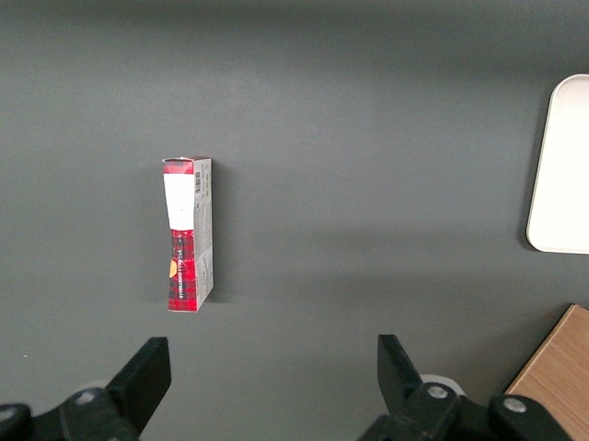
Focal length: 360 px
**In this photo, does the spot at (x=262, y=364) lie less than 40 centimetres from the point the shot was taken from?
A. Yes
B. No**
B

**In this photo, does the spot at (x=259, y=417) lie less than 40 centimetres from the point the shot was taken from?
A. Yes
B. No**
B

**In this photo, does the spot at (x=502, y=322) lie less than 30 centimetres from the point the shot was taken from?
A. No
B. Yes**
A

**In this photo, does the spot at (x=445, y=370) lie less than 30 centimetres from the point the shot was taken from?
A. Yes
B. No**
B

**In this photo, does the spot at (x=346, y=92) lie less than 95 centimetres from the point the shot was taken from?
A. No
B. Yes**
B

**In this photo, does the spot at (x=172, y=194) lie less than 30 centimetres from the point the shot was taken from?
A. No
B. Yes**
A

